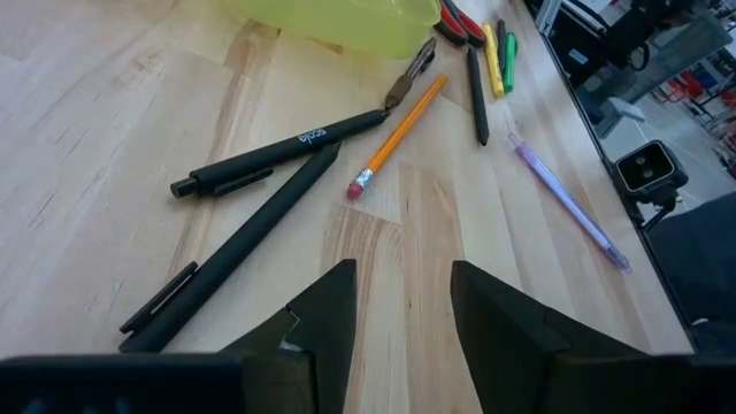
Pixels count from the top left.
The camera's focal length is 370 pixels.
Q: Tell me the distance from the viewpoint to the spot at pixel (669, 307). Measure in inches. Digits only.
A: 12.6
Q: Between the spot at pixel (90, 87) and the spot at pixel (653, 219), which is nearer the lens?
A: spot at pixel (90, 87)
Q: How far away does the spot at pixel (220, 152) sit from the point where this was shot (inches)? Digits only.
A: 6.7
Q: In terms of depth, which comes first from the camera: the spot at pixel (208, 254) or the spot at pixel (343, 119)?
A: spot at pixel (208, 254)
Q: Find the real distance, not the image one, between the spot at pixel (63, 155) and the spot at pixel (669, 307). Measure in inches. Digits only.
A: 16.9
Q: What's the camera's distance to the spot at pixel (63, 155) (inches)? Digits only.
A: 5.3
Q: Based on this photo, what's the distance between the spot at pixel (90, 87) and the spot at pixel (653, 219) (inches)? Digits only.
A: 18.2
